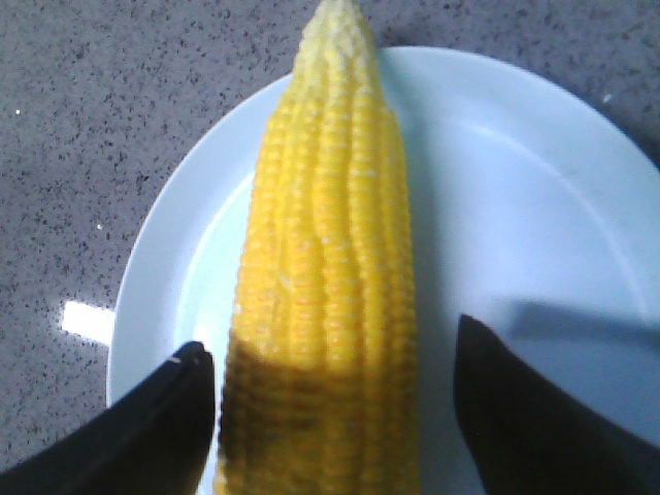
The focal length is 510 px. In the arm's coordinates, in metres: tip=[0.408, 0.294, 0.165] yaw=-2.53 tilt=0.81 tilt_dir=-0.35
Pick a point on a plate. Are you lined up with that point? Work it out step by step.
Plate: at (534, 200)
Going straight down, the gripper lands at: (339, 374)
Error right in the image ≈ 0.041 m
Error up in the image ≈ 0.045 m
Image right, in the arm's axes = (cos(yaw), sin(yaw)) = (cos(-2.53), sin(-2.53)) = (-0.819, -0.574)
Image up, in the arm's axes = (-sin(yaw), cos(yaw)) = (0.574, -0.819)
Move = error right × image right + error up × image up = 0.041 × (-0.819, -0.574) + 0.045 × (0.574, -0.819) = (-0.008, -0.060) m
Goal = tip + move = (0.408, 0.294) + (-0.008, -0.060) = (0.400, 0.234) m
Distance to move = √((-0.008)² + (-0.060)²) = 0.061 m
Lined up (within 0.02 m)? 0.061 ≥ 0.02, so no
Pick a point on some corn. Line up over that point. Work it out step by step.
Corn: at (320, 418)
Going straight down, the gripper lands at: (339, 374)
Error right in the image ≈ -0.001 m
Error up in the image ≈ -0.008 m
Image right, in the arm's axes = (cos(yaw), sin(yaw)) = (cos(-2.53), sin(-2.53)) = (-0.819, -0.574)
Image up, in the arm's axes = (-sin(yaw), cos(yaw)) = (0.574, -0.819)
Move = error right × image right + error up × image up = -0.001 × (-0.819, -0.574) + (-0.008) × (0.574, -0.819) = (-0.004, 0.007) m
Goal = tip + move = (0.408, 0.294) + (-0.004, 0.007) = (0.404, 0.301) m
Distance to move = √((-0.004)² + 0.007²) = 0.008 m
Lined up already (within 0.02 m)? 0.008 < 0.02, so yes
